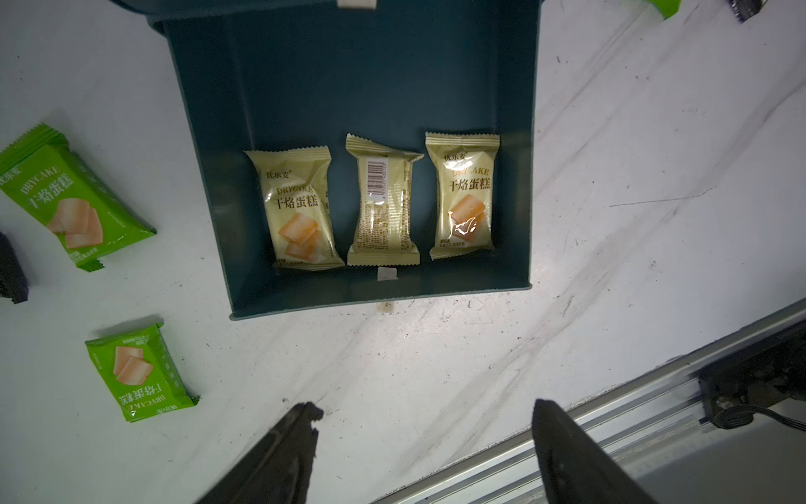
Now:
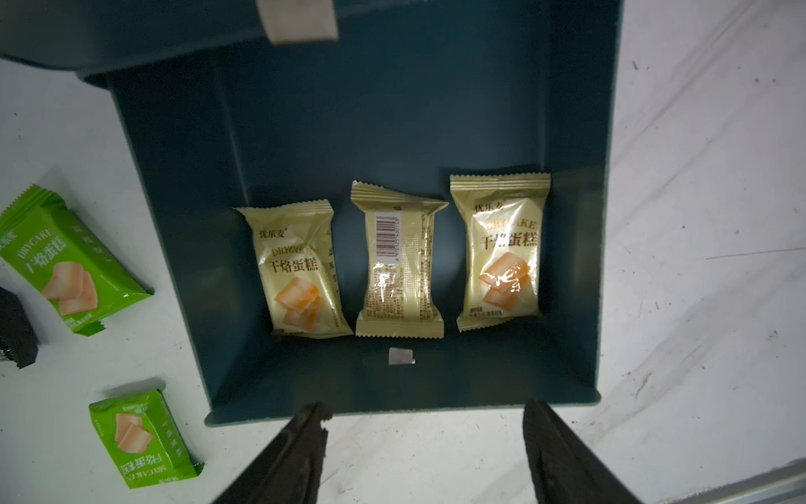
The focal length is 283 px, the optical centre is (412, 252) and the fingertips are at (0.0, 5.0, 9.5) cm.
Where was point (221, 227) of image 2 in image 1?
[232, 168]
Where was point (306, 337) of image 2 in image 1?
[303, 270]
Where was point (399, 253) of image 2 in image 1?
[385, 192]
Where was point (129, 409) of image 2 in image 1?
[130, 342]
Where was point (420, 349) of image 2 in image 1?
[401, 272]
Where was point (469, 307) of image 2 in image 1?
[440, 239]
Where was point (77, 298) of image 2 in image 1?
[83, 233]
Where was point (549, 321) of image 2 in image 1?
[499, 253]
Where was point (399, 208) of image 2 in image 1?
[386, 155]
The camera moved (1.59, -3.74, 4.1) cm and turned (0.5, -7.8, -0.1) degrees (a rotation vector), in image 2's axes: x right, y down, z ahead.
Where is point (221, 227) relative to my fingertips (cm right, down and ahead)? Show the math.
Same point in image 1: (232, 168)
Lens distortion: small
Corrected for the turn = (232, 168) rotated by (-0.5, 7.8, 0.1) degrees = (283, 176)
Parallax in x = 283 - 221 = 62 px
Pixels from centre = 283 - 412 = -129 px
Depth = (focal length * move right - pixels from centre * move ahead) / parallax = (283 * 1.59 - (-129) * 4.1) / 62 = (449.97 - (-528.9)) / 62 = 978.87 / 62 = 15.8 cm
Right of the camera: about -10.8 cm
Down from the camera: about -1.3 cm
Offset = (right, down, depth) - fingertips = (-10.8, -1.3, 15.8) - (0.0, 5.0, 9.5) = (-10.8, -6.3, 6.3) cm
Would closing now pinch that exact spot? no
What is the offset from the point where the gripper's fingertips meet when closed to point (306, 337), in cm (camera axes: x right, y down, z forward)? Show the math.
Same point in image 1: (303, 270)
Lens distortion: small
Corrected for the turn = (303, 270) rotated by (-0.5, 7.8, 0.1) degrees = (345, 272)
Parallax in y = 272 - 337 = -65 px
Pixels from centre = 272 - 252 = 20 px
Depth = (focal length * move down - pixels from centre * move ahead) / parallax = (283 * (-3.74) - 20 * 4.1) / (-65) = (-1058.42 - 82) / (-65) = -1140.42 / (-65) = 17.5 cm
Right of the camera: about -6.6 cm
Down from the camera: about 5.0 cm
Offset = (right, down, depth) - fingertips = (-6.6, 5.0, 17.5) - (0.0, 5.0, 9.5) = (-6.6, 0.0, 8.0) cm
Would closing now pinch that exact spot? no
